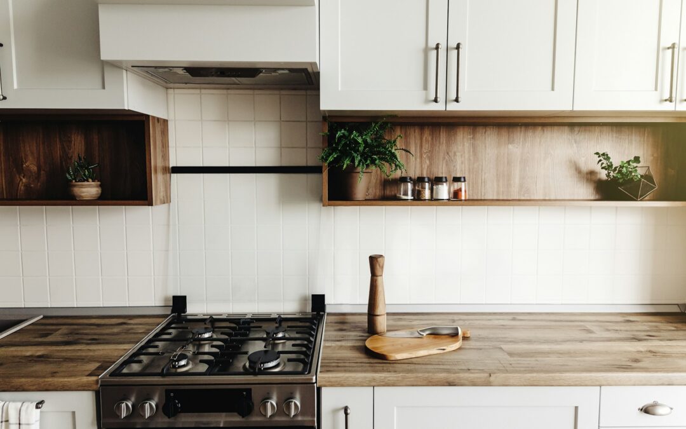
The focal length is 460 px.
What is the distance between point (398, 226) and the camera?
2066mm

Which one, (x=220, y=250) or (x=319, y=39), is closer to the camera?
(x=319, y=39)

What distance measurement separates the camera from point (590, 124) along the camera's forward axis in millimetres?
1995

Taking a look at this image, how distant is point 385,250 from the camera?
2.07 metres

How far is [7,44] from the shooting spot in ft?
5.27

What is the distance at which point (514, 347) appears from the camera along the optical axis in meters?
1.67

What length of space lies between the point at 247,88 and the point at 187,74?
326 mm

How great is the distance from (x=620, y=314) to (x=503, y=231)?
0.66 metres

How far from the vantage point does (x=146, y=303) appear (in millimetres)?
2090

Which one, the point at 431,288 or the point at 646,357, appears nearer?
the point at 646,357

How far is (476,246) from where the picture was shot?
2.08 meters

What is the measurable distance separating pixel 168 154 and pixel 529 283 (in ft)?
5.68

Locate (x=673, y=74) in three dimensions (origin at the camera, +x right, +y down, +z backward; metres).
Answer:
(1.19, -0.51, -1.64)

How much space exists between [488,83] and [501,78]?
2.0 inches

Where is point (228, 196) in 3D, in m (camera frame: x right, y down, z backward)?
(-0.52, -0.08, -2.05)

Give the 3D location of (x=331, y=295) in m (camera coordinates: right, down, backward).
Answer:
(-0.05, 0.37, -2.09)

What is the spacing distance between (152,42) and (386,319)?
4.54 ft

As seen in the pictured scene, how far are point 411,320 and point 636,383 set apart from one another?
838 mm

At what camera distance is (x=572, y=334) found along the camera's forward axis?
5.93 feet

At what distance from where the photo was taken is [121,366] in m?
1.50

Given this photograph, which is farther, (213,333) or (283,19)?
(213,333)
